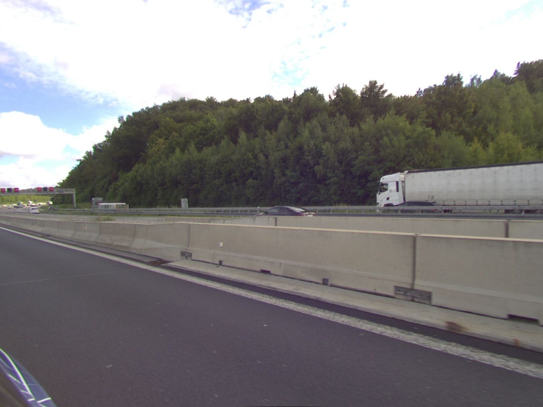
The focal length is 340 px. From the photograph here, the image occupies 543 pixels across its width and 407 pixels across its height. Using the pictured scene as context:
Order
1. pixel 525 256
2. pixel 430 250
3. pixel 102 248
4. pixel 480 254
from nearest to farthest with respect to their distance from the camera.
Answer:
1. pixel 525 256
2. pixel 480 254
3. pixel 430 250
4. pixel 102 248

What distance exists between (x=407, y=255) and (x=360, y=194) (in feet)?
130

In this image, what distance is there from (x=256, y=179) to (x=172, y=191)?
26201 millimetres

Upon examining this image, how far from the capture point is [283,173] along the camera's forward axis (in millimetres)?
54563

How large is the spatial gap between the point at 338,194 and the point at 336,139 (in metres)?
9.79

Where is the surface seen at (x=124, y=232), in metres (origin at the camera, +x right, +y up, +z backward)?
(-5.13, -1.00, -12.07)

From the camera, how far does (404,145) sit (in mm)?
39819

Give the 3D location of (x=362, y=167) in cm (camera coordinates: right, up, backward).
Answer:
(1162, 443, -4275)

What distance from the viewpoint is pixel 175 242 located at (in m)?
9.34

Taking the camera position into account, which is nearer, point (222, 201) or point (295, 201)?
point (295, 201)

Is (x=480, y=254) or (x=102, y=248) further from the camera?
(x=102, y=248)

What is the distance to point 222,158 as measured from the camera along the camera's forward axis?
66761mm

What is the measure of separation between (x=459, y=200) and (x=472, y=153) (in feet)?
53.1

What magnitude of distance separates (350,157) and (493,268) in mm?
41925

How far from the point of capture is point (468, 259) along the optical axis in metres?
4.21

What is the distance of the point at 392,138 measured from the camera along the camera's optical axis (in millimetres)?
43213

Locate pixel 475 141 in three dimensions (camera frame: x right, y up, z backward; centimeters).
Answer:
(2892, 857, -4674)

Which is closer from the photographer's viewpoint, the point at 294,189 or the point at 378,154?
the point at 378,154

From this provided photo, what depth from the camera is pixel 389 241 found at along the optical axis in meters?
4.97

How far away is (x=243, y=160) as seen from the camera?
61.2 meters

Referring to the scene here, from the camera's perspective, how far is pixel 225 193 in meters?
63.8

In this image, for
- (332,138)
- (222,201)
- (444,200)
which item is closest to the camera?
(444,200)

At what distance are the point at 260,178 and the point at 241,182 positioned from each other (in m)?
5.48
